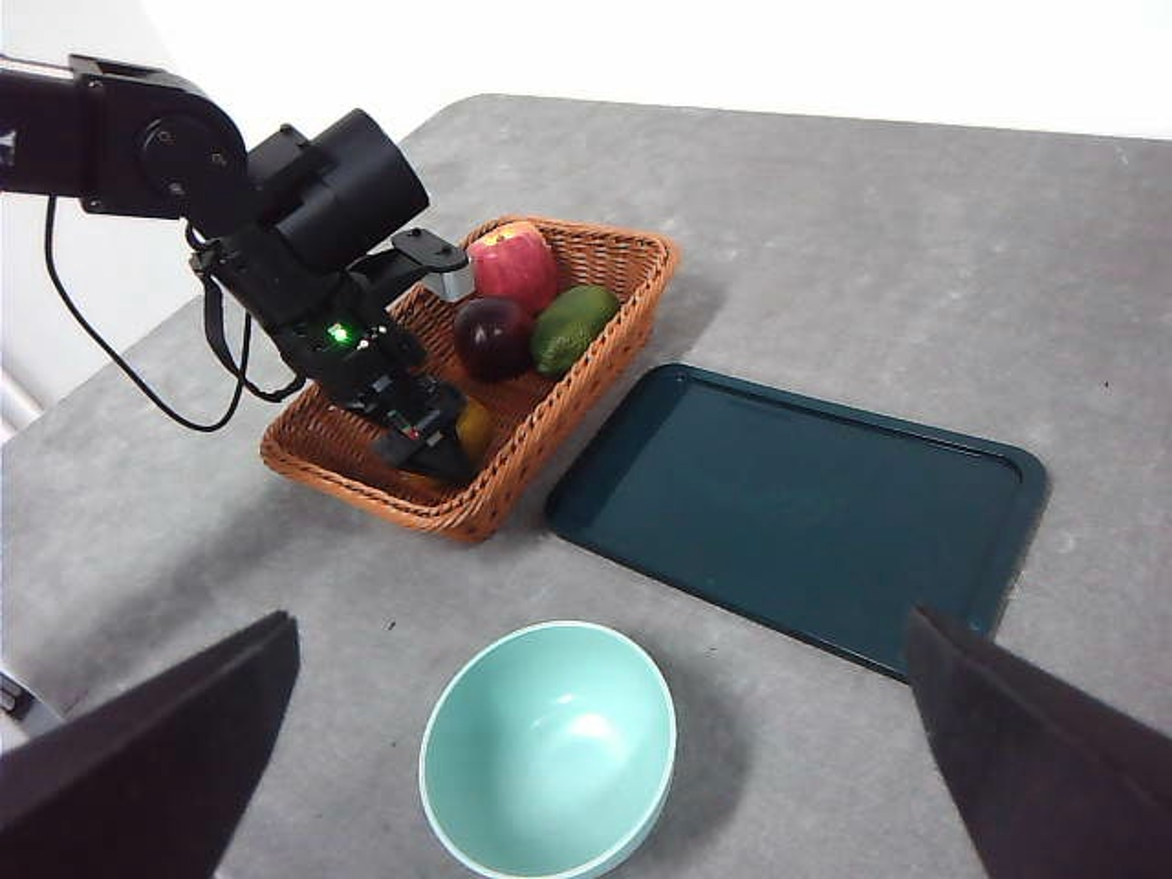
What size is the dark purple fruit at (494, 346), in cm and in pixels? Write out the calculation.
Physical size ~ 6.0 cm
Edge pixels: (494, 297), (494, 379)
Size in the image = 379 - 297 = 82 px
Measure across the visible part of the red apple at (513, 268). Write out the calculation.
Physical size ~ 6.6 cm
Edge pixels: (504, 226), (523, 308)
Size in the image = sqrt((523 - 504)**2 + (308 - 226)**2) = 84 px
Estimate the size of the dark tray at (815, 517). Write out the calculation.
Physical size ~ 26.8 cm
Edge pixels: (605, 425), (1008, 582)
Size in the image = sqrt((1008 - 605)**2 + (582 - 425)**2) = 433 px
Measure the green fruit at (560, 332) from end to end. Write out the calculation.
Physical size ~ 7.4 cm
Edge pixels: (534, 363), (601, 288)
Size in the image = sqrt((601 - 534)**2 + (363 - 288)**2) = 101 px
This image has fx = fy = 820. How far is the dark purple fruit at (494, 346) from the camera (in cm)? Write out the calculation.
Depth = focal length * physical size / size in the image = 820 * 6.0 / 82 = 60.0 cm
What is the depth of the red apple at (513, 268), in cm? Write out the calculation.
Depth = focal length * physical size / size in the image = 820 * 6.6 / 84 = 64.4 cm
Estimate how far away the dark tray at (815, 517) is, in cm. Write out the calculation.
Depth = focal length * physical size / size in the image = 820 * 26.8 / 433 = 50.8 cm
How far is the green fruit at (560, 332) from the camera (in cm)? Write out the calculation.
Depth = focal length * physical size / size in the image = 820 * 7.4 / 101 = 60.1 cm
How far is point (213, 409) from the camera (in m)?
0.701
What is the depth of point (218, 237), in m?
0.408
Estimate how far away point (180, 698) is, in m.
0.094
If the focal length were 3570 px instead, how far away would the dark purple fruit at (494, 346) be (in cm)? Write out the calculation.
Depth = focal length * physical size / size in the image = 3570 * 6.0 / 82 = 261.2 cm
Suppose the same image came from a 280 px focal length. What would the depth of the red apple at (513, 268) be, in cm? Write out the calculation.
Depth = focal length * physical size / size in the image = 280 * 6.6 / 84 = 22.0 cm
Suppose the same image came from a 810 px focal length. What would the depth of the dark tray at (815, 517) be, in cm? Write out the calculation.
Depth = focal length * physical size / size in the image = 810 * 26.8 / 433 = 50.1 cm
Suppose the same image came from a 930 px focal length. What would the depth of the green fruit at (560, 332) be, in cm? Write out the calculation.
Depth = focal length * physical size / size in the image = 930 * 7.4 / 101 = 68.1 cm
